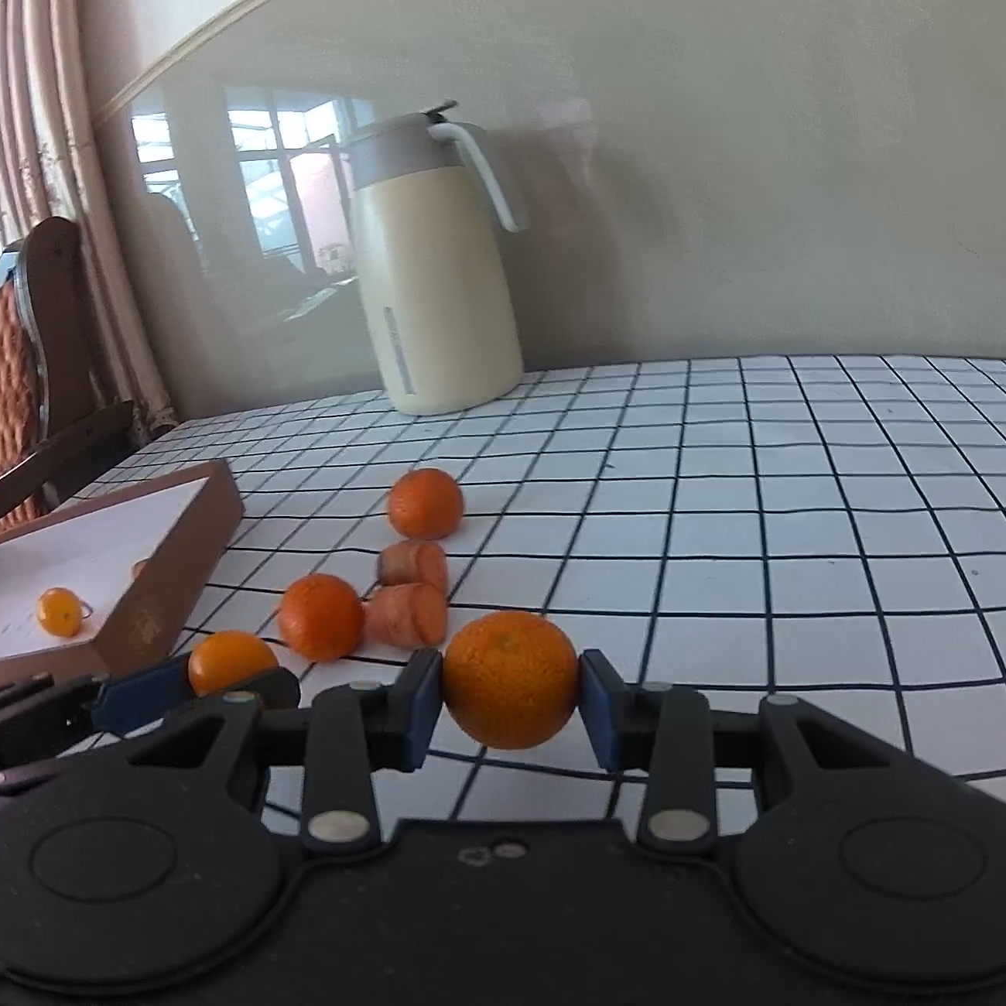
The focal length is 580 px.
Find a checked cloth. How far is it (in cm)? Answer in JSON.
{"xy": [834, 504], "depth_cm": 26.6}
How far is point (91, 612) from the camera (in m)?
0.317
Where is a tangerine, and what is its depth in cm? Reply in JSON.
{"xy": [511, 679], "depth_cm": 12.1}
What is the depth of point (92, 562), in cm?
38.5
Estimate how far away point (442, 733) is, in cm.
19.5
